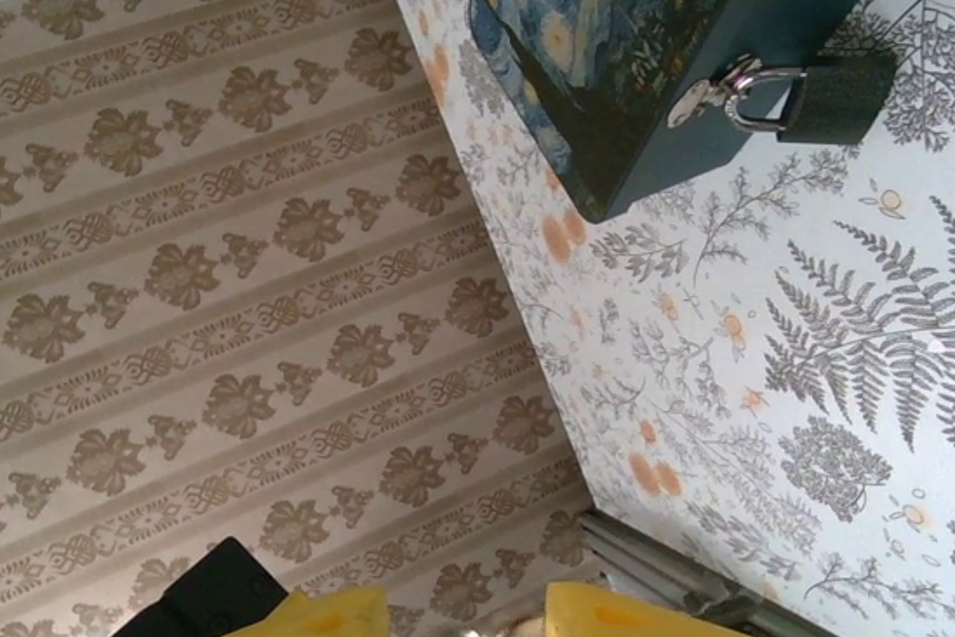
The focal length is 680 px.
Would a small pan to the right move the hasp @ (715, 98) closer to the edge of the picture? -> No
Suppose I mirror this picture across its horizontal axis. Would the box @ (646, 42) then appear on the left or right? -> Right
